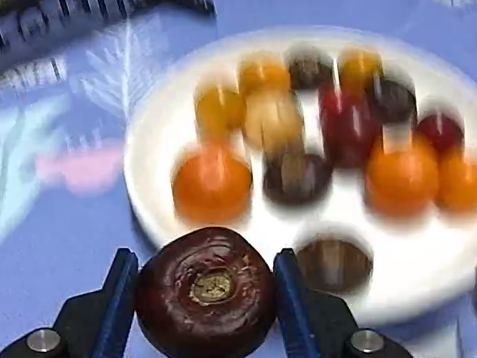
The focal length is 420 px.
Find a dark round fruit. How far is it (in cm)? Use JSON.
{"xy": [203, 299], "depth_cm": 10.9}
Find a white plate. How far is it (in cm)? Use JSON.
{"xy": [425, 264], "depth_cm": 20.4}
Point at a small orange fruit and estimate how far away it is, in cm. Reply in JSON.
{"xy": [464, 174], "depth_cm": 20.8}
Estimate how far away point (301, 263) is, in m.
0.193
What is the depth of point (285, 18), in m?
0.458
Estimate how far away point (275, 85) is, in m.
0.308
